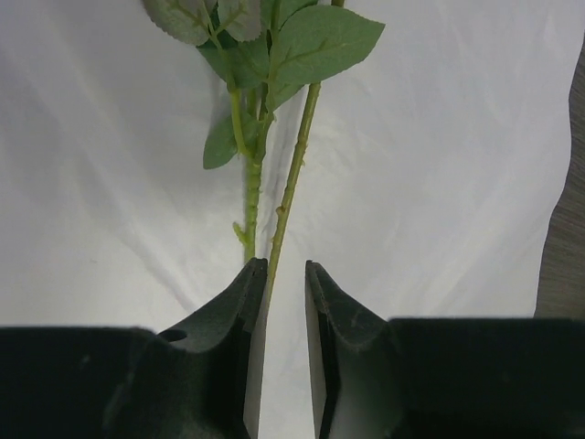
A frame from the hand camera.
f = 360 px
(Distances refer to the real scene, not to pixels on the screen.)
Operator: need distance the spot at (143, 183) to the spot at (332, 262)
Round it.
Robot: That's roughly 0.12m.
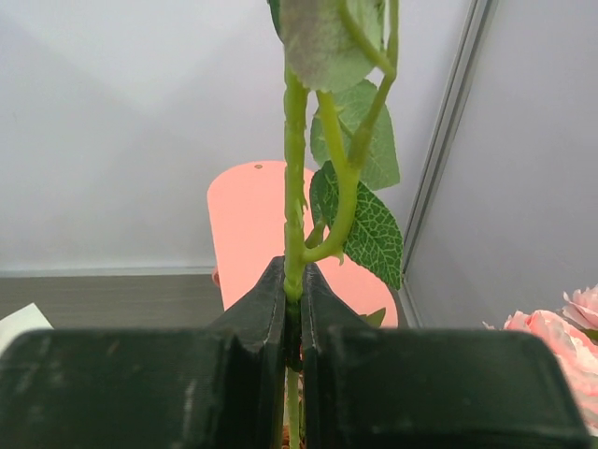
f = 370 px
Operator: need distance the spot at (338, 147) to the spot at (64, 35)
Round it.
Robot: That's roughly 0.69m.
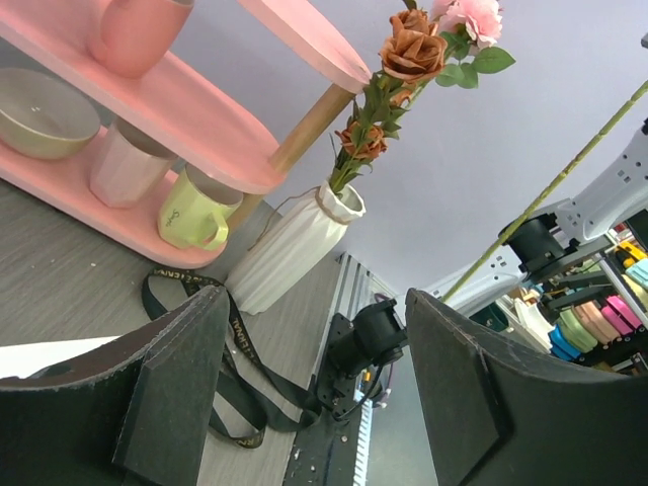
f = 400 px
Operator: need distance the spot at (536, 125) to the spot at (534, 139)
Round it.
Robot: That's roughly 0.03m.
